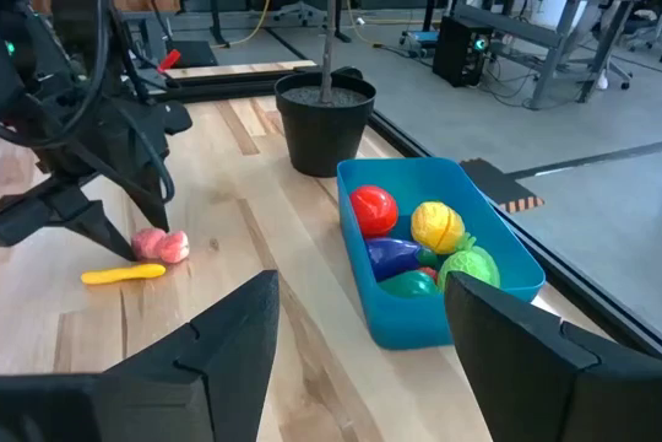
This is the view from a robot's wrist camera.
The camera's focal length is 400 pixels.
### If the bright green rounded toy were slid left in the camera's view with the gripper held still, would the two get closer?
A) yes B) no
A

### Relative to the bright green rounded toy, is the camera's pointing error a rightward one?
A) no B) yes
A

